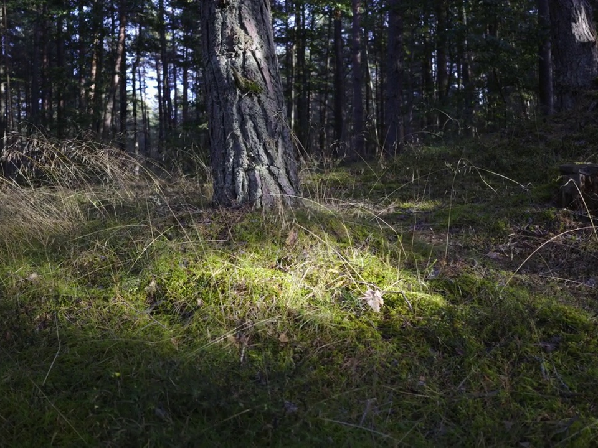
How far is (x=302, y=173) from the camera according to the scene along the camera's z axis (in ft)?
17.7

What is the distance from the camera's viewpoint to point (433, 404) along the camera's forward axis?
2.56 meters

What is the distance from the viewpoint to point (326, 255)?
356cm

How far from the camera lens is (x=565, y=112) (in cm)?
747

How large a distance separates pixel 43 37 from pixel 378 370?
24.9 metres

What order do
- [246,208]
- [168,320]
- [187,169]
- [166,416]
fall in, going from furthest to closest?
[187,169]
[246,208]
[168,320]
[166,416]

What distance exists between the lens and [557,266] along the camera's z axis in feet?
13.1

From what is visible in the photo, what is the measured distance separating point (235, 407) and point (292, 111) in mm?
19156

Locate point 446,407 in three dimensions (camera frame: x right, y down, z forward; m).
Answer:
(0.75, 0.94, 2.54)

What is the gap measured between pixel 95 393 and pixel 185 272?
1.11m

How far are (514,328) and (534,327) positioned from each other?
0.11m

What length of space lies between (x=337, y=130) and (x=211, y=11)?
16943 mm

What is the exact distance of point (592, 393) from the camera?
2596 mm

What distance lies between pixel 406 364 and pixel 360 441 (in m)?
0.63

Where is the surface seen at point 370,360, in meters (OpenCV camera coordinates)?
(0.40, 0.77, 2.78)

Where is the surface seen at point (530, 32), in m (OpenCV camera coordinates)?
(4.60, -3.84, 10.06)

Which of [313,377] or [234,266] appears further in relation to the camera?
[234,266]

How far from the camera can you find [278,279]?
10.8 feet

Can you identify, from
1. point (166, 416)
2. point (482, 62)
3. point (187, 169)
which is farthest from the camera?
point (482, 62)

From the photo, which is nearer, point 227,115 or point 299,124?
point 227,115

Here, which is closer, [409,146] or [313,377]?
[313,377]

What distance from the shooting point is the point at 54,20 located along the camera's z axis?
1809cm

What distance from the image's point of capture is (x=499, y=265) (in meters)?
3.96
